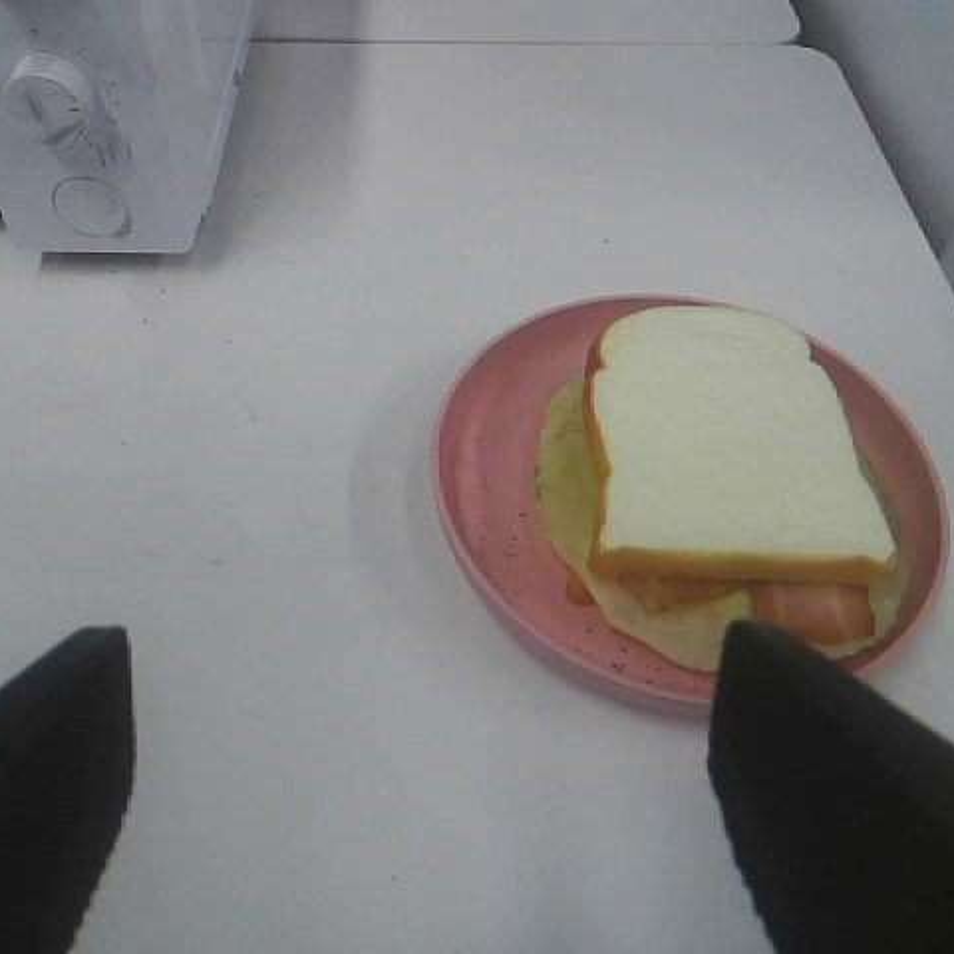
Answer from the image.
1. How far away along the pointing direction is the round button located at column 90, row 207 from the gripper fingertips in centimetres? Round it. Return JSON.
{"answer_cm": 41}
2. How far must the fingertips go to be at the pink plate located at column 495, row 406 in centimetres? Round it. Return JSON.
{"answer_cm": 34}
3. How much further along its pointing direction must the tool tip go to reach the level of the microwave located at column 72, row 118 in centimetres? Round it. Return JSON.
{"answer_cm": 36}
4. How far to the side of the end effector does the sandwich lie in centimetres? Round it. Return JSON. Positive means right.
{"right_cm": 11}
5. To center the gripper on the round button located at column 90, row 207, go left or right? Return JSON.
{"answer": "left"}
6. How much lateral travel brings the tool tip in line with the microwave in centimetres? Round it. Return JSON. Positive means right.
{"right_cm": -15}
7. How far do you have to raise or lower the gripper, in its own frame, to point straight at the microwave in centimetres? Round it. Return JSON. Use signs: + is down.
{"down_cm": -5}
8. What's the along-axis gap between the gripper tips and the sandwich in centimetres? Round it. Return JSON.
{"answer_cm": 24}
